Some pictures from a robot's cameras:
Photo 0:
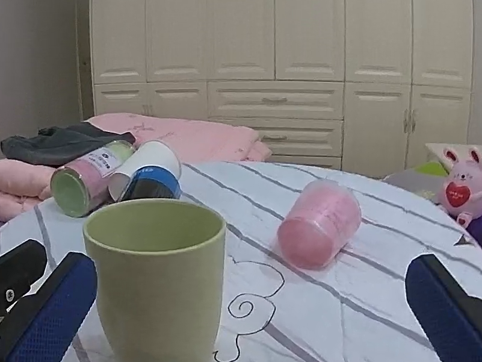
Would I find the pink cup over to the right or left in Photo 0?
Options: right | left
right
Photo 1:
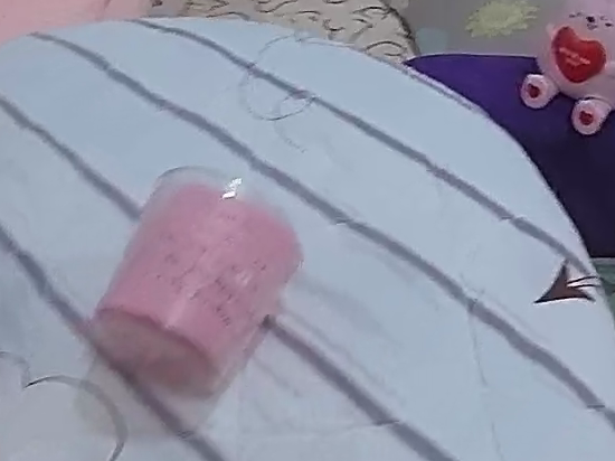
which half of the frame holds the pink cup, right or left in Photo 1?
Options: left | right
left
